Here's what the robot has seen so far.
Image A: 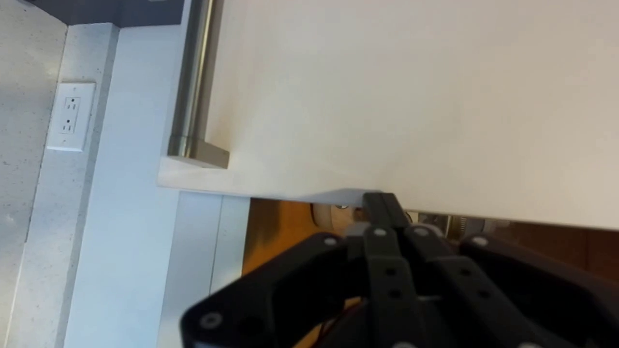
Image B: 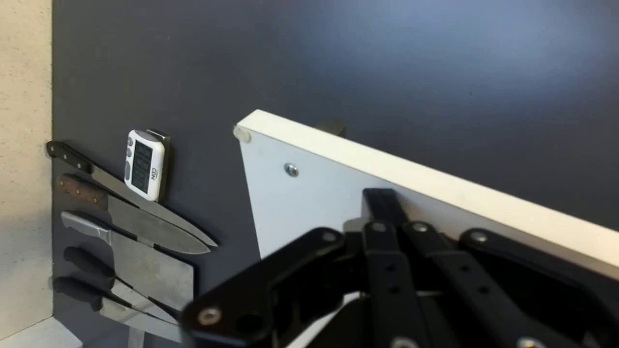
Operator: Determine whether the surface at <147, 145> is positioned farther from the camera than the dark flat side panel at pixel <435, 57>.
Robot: Yes
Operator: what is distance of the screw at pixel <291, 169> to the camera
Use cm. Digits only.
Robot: 19.4
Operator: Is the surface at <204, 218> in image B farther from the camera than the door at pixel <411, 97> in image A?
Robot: Yes
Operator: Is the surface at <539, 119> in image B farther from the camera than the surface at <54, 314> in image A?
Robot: No
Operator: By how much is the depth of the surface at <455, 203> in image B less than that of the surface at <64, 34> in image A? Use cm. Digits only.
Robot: 49.8
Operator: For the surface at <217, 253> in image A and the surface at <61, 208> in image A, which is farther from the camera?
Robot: surface at <61, 208> in image A
